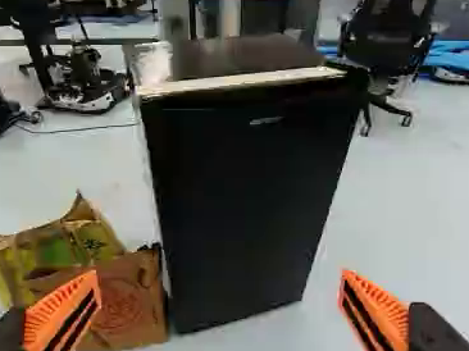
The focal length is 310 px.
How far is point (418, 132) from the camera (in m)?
2.077
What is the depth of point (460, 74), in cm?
278.6
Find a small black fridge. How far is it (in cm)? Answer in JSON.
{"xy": [247, 121], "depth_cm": 56.9}
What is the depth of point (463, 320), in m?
1.047
